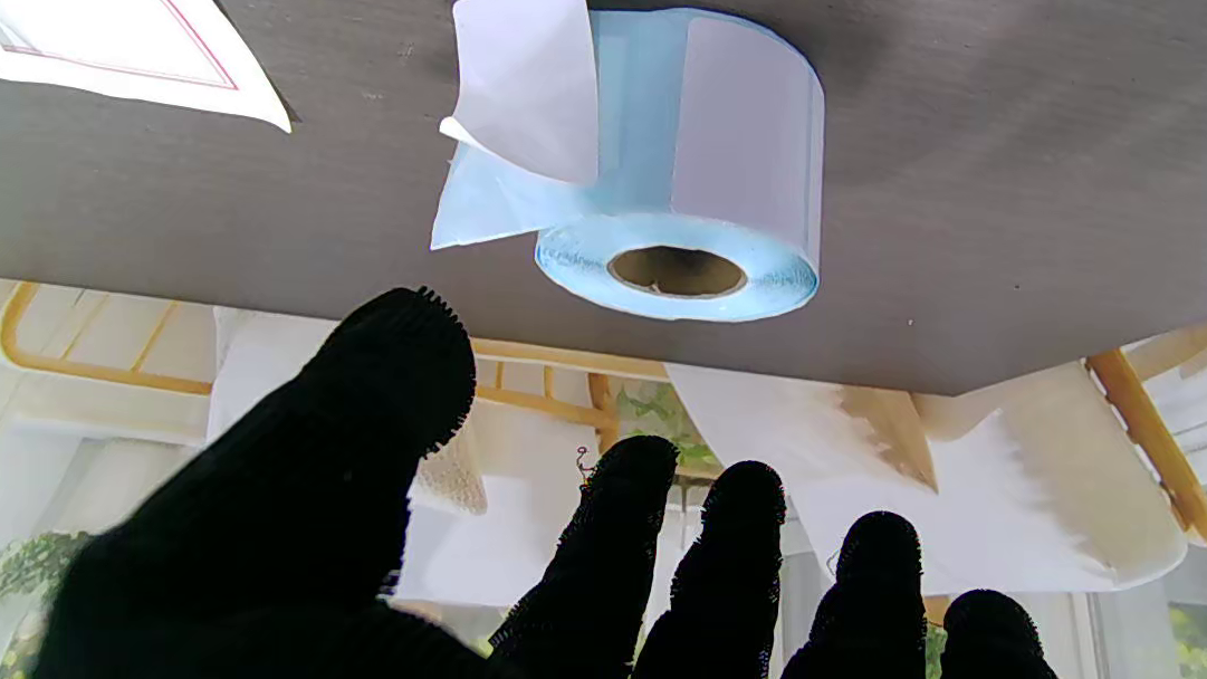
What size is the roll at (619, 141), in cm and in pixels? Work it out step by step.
Physical size ≈ 10.1 cm
Edges: (444, 122), (820, 164)
Size in the image = √((820 - 444)² + (164 - 122)²) = 378 px
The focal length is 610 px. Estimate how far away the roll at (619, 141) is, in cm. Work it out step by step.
Distance = focal length · physical size / size in the image = 610 · 10.1 / 378 = 16.3 cm
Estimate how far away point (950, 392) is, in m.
0.528
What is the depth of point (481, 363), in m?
0.502
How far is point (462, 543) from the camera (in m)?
0.429
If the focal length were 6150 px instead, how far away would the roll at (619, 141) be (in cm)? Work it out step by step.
Distance = focal length · physical size / size in the image = 6150 · 10.1 / 378 = 164.3 cm
